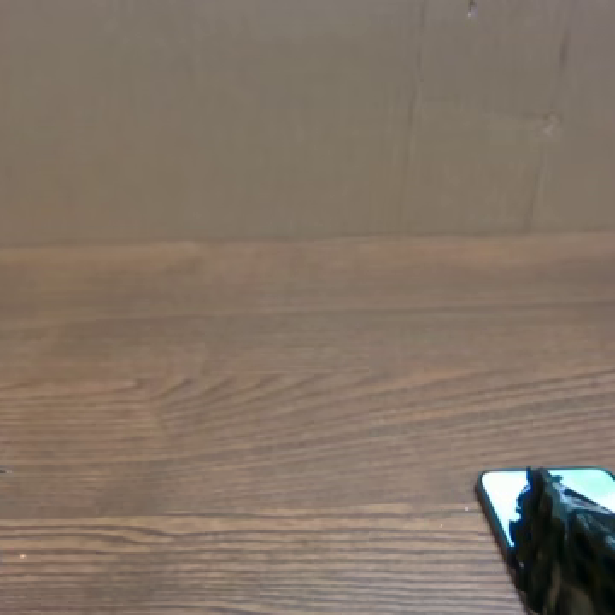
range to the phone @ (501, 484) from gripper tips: 258 millimeters
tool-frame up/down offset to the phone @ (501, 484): 150 millimeters down
